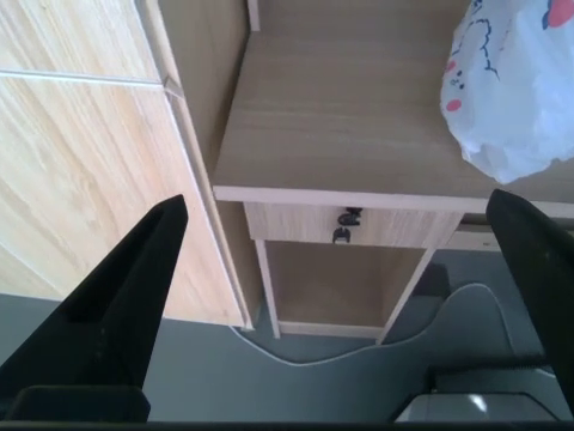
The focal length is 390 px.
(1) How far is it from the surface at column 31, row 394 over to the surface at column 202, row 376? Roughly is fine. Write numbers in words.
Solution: one thousand fifty-nine millimetres
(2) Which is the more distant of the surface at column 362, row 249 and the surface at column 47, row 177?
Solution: the surface at column 362, row 249
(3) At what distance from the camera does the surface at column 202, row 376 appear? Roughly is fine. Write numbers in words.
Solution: one thousand thirty-four millimetres
